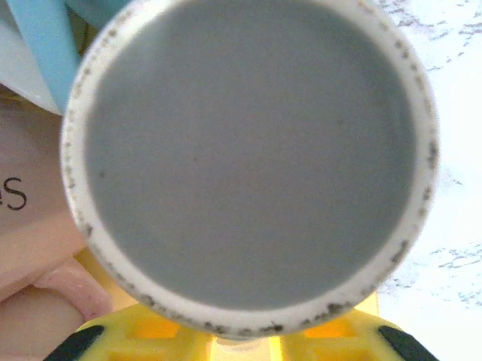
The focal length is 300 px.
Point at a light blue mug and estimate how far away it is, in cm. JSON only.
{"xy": [42, 22], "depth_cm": 6.5}
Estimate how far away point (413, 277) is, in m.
0.15
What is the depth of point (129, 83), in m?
0.04
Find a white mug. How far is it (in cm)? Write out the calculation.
Position in the image: (250, 142)
Edges: (62, 169), (436, 169)
Size in pixels = 436 - 62 = 374 px
True size ≈ 5.1 cm
Depth = focal length × true size / size in pixels = 300 × 5.1 / 374 = 4.1 cm
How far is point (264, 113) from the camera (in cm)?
4.0
